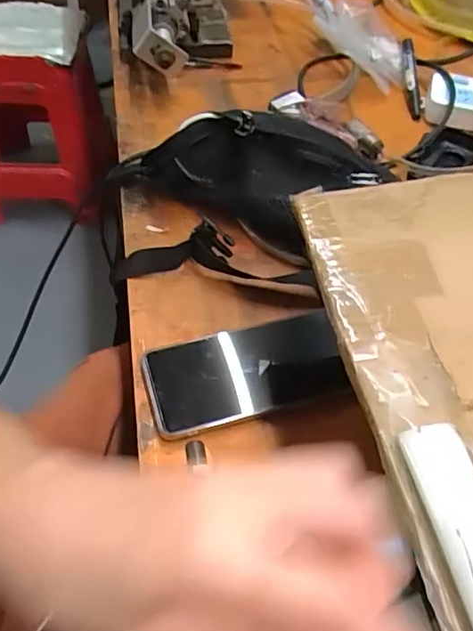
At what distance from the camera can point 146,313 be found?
1.488ft

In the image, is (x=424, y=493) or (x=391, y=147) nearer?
(x=424, y=493)

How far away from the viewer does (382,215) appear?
34.2 cm

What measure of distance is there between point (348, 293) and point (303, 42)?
614 mm

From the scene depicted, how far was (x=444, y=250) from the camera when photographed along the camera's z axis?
319 millimetres

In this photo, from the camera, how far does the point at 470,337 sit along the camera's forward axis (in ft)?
0.924

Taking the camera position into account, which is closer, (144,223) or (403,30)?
(144,223)

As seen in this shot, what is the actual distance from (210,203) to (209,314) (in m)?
0.124

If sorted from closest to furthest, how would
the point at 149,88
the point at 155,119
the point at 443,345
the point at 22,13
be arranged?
1. the point at 443,345
2. the point at 155,119
3. the point at 149,88
4. the point at 22,13

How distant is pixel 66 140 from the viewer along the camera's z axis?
147.8 cm

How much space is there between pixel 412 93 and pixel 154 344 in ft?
1.520

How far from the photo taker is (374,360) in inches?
10.64

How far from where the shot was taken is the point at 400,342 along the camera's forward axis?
0.280 metres

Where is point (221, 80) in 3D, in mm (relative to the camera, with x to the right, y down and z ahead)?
(-20, -308, 697)

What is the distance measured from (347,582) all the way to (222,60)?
28.37 inches

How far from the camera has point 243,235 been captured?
515 millimetres

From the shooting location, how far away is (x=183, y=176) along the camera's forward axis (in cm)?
51.3

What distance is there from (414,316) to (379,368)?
0.043 m

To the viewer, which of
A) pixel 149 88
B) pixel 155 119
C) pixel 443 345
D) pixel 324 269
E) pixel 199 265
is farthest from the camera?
pixel 149 88

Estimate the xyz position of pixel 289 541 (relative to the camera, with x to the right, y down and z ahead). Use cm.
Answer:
(1.5, 6.6, 15.7)

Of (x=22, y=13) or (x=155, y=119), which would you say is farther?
(x=22, y=13)

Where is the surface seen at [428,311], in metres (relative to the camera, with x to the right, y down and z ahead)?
(0.103, -0.003, 0.293)
